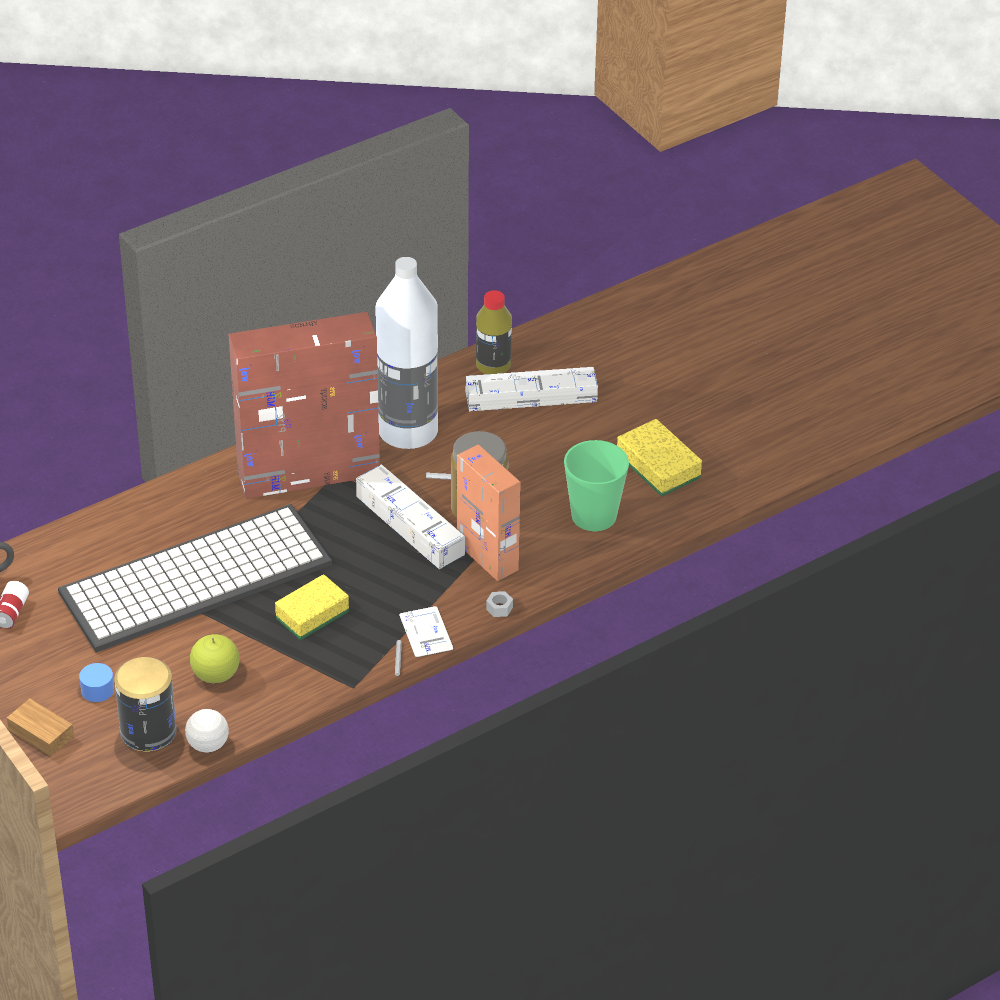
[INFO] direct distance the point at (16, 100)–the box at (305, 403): 8.5 feet
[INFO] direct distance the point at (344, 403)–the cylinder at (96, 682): 1.8 feet
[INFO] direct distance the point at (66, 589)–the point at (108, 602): 0.2 feet
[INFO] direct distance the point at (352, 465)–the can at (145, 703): 1.9 feet
